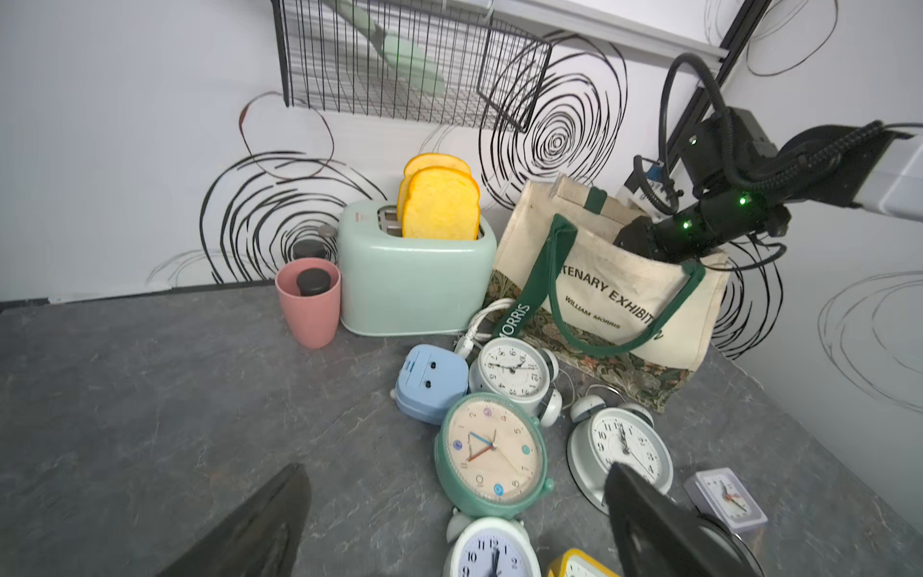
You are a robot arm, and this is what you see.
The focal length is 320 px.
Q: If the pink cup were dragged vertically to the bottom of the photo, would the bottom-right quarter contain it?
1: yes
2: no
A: 2
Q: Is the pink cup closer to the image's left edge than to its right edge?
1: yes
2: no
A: 1
